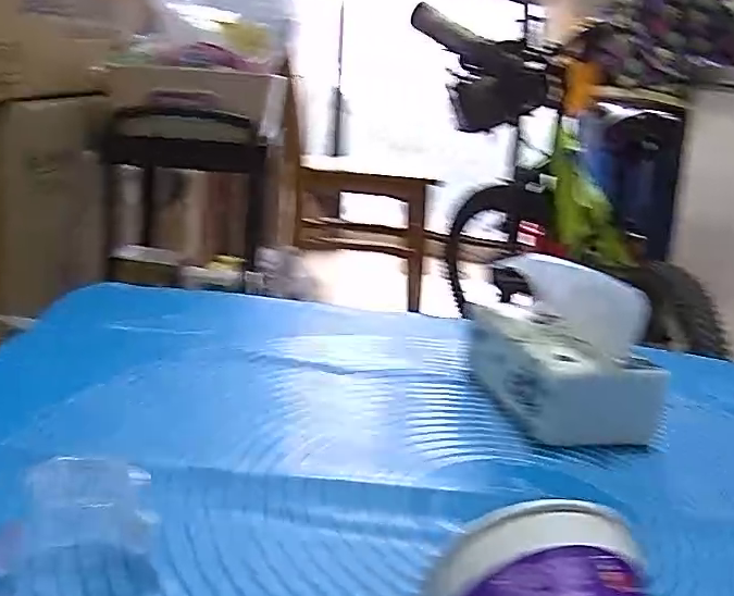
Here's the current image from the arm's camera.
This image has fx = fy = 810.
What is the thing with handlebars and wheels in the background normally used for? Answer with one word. Riding
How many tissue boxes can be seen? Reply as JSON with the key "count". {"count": 1}
Could you estimate how far the tissue box seen at 567,377 is from the camera? (in centimeters) Number only. 45.0
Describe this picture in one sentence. A blurry indoor view of a shiny blue tabletop holding a tissue box, a clear plastic item and a round purple and white container, with a bicycle, a wooden stool and cardboard boxes behind it.
What distance is the surface at 677,98 from the camera at? (in centimeters) Number only. 189.0
For the surface at 99,206 and the surface at 419,487, how much farther from the camera is the first? (in centimeters) Number only. 56.9
